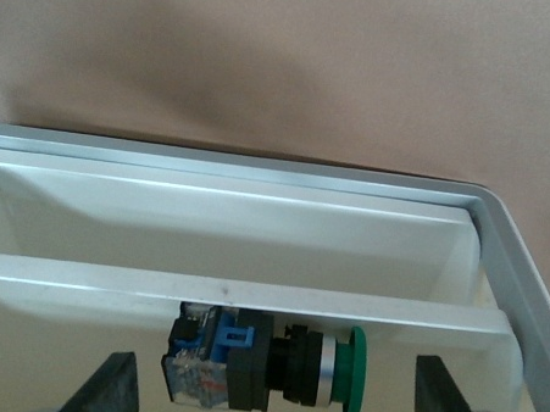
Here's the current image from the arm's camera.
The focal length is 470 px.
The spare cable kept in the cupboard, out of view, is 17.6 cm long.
Measure the straight-line distance from the spot at pixel <316, 183> to the spot at pixel <309, 271>. Use millimeters. Number only.
59
what is distance of the spot at pixel <316, 183> to the camera
Use millimeters. Number only.
243
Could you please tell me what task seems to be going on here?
The gripper seems to be reaching to pick up a push-button switch.
How much distance separates the camera from the spot at <278, 222> in millimeters? Number only.
252
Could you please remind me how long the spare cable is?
17.6 cm
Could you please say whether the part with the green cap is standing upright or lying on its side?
It is lying on its side.
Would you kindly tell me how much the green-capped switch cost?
Sorry, the photo can't tell that.
